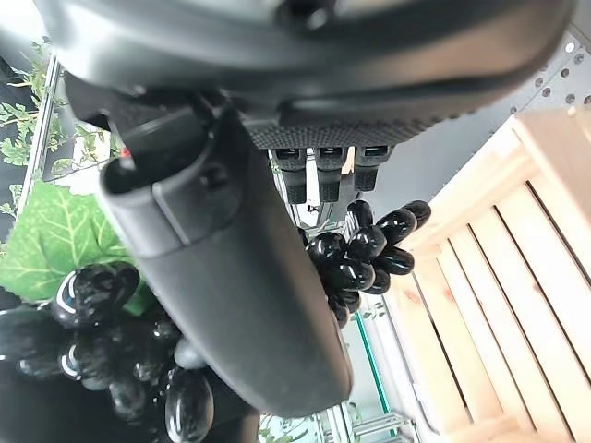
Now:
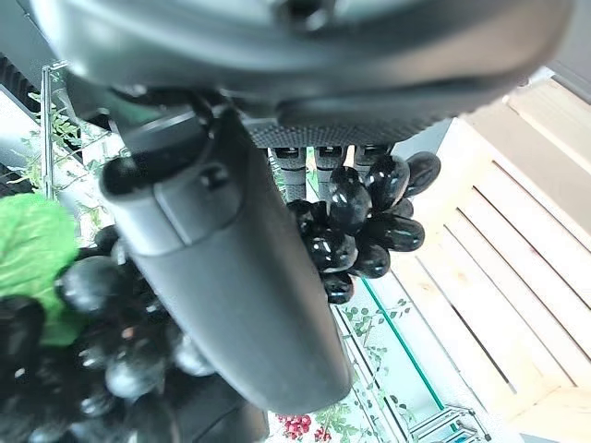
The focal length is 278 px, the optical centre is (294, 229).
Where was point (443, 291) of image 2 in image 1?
[427, 305]
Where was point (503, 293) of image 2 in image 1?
[488, 321]
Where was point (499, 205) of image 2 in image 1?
[514, 230]
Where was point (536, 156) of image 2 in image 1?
[587, 183]
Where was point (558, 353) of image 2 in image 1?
[526, 395]
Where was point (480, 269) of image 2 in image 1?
[471, 292]
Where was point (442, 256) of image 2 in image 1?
[436, 269]
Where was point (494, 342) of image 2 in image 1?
[464, 368]
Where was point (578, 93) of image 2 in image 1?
out of view
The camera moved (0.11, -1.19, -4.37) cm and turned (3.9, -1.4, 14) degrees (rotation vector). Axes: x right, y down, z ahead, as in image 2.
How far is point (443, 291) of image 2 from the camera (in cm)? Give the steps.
Same point in image 1: (427, 305)
Lens distortion: small
Without the rotation = (427, 305) rotated by (-3.9, 1.4, -14) degrees = (455, 290)
Shift in x = 455 − 443 = 12 px
Pixels from centre = 455 − 294 = 161 px
Depth = (focal length × move right − pixels from centre × move ahead) ÷ shift = (278 × 0.11 − 161 × (-4.37)) ÷ 12 = (30.58 − (-703.57)) ÷ 12 = 734.15 ÷ 12 = 61.2 cm
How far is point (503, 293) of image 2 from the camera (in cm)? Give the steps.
Same point in image 1: (488, 321)
Lens distortion: small
Without the rotation = (488, 321) rotated by (-3.9, 1.4, -14) degrees = (522, 291)
Shift in x = 522 − 503 = 19 px
Pixels from centre = 522 − 294 = 228 px
Depth = (focal length × move right − pixels from centre × move ahead) ÷ shift = (278 × 0.11 − 228 × (-4.37)) ÷ 19 = (30.58 − (-996.36)) ÷ 19 = 1026.94 ÷ 19 = 54.0 cm
